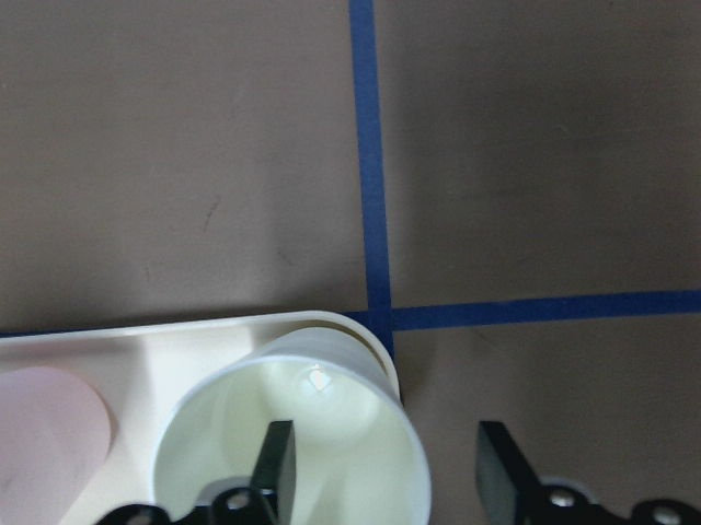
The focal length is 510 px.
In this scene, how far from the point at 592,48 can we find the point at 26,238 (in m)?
0.25

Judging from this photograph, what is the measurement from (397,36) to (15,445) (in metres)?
0.20

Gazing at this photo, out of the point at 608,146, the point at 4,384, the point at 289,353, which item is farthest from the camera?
the point at 608,146

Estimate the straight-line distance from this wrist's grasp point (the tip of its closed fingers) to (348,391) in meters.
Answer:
0.06

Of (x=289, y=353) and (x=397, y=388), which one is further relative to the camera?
(x=397, y=388)

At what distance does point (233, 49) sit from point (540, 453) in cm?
21.5

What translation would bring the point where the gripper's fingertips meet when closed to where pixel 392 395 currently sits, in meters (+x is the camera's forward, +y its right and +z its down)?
(0.006, 0.001, -0.014)

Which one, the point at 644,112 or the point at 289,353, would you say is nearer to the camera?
the point at 289,353

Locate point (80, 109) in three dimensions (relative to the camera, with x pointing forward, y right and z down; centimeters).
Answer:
(21.1, -11.5, -6.3)

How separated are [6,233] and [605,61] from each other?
10.22 inches

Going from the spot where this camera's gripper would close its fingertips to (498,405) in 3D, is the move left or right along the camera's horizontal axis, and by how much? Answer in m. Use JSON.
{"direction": "right", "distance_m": 0.050}

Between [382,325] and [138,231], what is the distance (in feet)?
0.37

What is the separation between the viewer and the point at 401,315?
21.6 cm

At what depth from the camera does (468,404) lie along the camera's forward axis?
219mm

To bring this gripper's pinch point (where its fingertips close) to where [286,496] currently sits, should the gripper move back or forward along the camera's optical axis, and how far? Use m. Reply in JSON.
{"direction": "back", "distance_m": 0.033}

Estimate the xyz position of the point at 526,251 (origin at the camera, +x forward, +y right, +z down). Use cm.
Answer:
(21.1, 7.1, -0.4)

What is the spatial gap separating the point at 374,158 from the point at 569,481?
0.16m

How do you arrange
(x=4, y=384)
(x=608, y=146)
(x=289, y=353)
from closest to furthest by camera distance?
(x=289, y=353), (x=4, y=384), (x=608, y=146)

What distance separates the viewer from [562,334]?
0.21m

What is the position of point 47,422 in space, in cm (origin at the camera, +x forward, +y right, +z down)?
(17.9, -10.9, 5.7)

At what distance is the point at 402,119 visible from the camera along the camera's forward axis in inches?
8.16

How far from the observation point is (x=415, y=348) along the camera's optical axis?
217mm

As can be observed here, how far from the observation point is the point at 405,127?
0.21 metres

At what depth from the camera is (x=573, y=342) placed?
215 millimetres

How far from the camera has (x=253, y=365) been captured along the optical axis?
216 mm

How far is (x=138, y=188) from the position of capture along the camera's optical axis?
0.700ft
